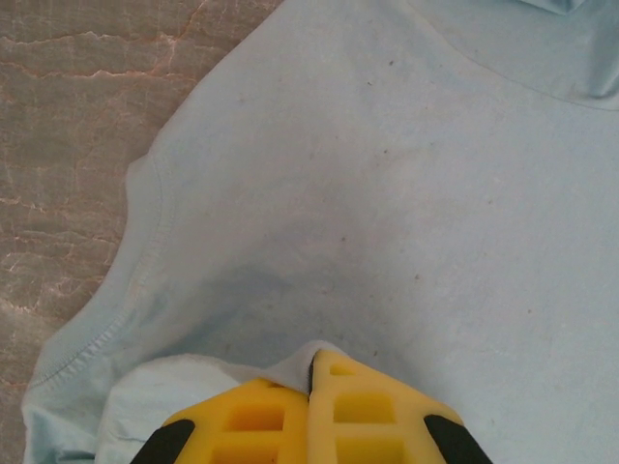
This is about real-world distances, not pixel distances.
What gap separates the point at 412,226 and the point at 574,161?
10.3 cm

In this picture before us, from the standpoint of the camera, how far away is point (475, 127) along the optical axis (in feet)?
0.723

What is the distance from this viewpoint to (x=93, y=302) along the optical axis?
0.727 feet

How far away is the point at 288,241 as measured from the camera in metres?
0.224

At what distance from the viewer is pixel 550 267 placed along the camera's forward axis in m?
0.226

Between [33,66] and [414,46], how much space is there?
219 mm

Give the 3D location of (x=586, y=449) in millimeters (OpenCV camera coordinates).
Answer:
(175, 134, 234)

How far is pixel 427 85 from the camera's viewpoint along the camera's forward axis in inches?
8.61

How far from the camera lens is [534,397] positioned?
0.760ft

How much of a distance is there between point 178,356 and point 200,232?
0.073m

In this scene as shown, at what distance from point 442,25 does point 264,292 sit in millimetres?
186

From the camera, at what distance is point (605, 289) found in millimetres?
228

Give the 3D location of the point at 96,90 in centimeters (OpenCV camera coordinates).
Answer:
(-12.0, -8.2, 21.7)

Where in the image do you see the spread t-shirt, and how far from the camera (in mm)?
(387, 193), 223 mm

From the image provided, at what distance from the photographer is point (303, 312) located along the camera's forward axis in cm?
22.7
